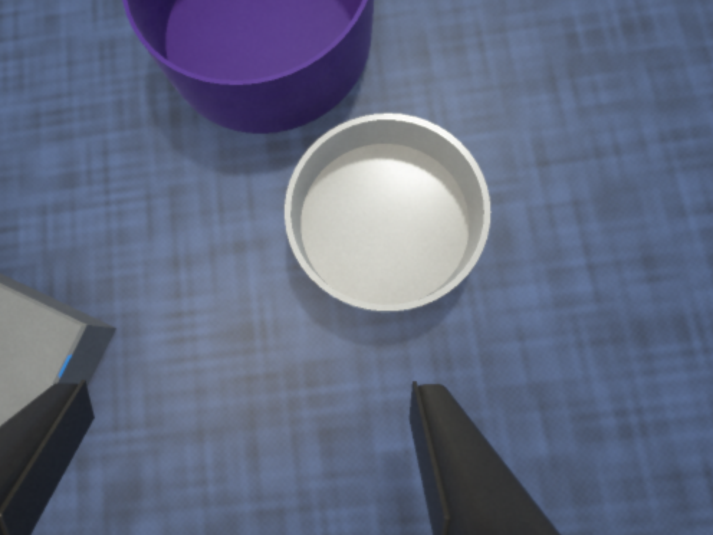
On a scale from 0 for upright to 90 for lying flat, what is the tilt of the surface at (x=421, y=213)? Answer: 90°
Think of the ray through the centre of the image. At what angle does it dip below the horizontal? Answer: 80°
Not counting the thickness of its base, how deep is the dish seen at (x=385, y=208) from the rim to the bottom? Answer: 14 millimeters
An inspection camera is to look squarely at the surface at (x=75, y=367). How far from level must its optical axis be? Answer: 0°
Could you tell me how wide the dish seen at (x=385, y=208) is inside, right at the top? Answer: 49 millimeters
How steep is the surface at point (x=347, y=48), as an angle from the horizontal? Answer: 90°
